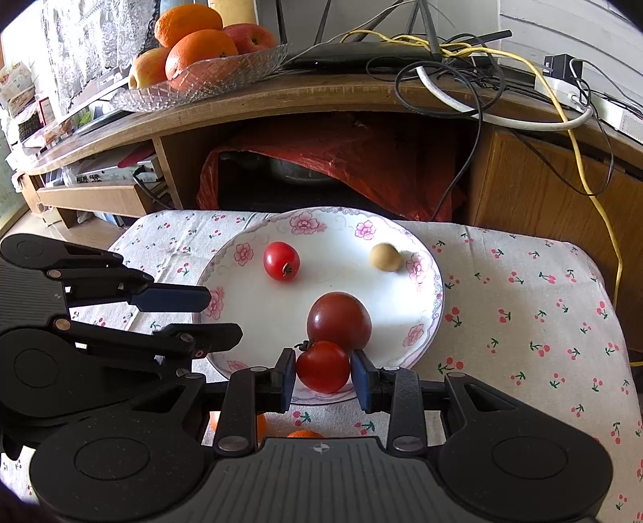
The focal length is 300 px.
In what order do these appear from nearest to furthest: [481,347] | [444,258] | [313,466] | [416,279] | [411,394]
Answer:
[313,466], [411,394], [481,347], [416,279], [444,258]

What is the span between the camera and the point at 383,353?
7.33 inches

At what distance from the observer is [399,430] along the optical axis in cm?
6.1

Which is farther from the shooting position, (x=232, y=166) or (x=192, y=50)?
(x=232, y=166)

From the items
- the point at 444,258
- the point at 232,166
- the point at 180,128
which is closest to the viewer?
the point at 444,258

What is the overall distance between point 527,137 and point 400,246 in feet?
0.51

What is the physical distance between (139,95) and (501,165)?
0.37 meters

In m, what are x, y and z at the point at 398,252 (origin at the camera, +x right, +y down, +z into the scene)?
(0.061, -0.025, 0.235)

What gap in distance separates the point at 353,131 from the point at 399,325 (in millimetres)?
269

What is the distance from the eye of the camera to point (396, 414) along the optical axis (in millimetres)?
69

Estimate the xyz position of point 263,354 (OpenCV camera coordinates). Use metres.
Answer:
(-0.042, 0.050, 0.201)

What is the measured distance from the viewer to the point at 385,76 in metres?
0.24

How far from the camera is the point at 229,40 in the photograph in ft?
0.74

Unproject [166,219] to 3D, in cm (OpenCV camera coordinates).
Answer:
(-20.1, -8.2, 34.0)

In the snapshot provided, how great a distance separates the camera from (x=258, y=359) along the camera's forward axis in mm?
198

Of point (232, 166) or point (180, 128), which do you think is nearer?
point (180, 128)

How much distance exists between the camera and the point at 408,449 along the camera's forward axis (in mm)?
53

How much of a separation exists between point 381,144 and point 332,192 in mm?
91

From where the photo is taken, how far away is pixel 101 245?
0.60 metres

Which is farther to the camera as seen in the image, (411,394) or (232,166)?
(232,166)

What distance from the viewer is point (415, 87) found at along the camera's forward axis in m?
0.20

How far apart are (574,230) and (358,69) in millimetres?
305

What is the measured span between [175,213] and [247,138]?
5.82 inches
